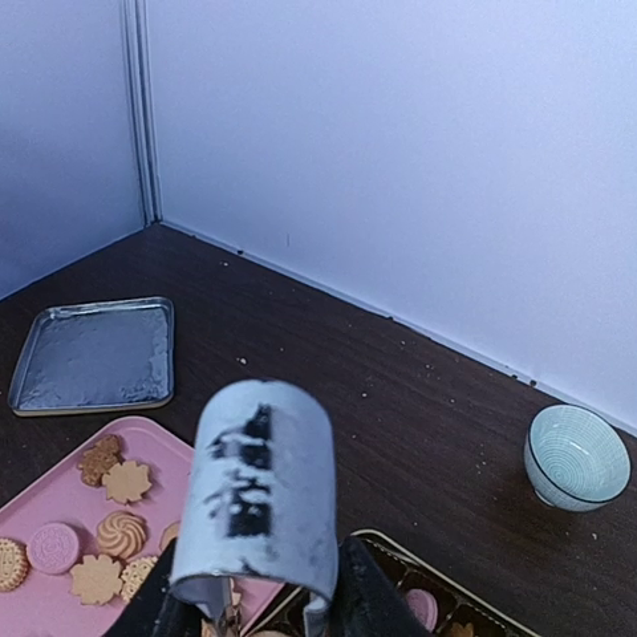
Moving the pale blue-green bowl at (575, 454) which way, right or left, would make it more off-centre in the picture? Right.
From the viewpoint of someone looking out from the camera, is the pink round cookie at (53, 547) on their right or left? Left.
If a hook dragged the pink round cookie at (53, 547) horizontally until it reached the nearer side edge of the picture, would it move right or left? Left.
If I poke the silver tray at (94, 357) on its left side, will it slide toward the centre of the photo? Yes.
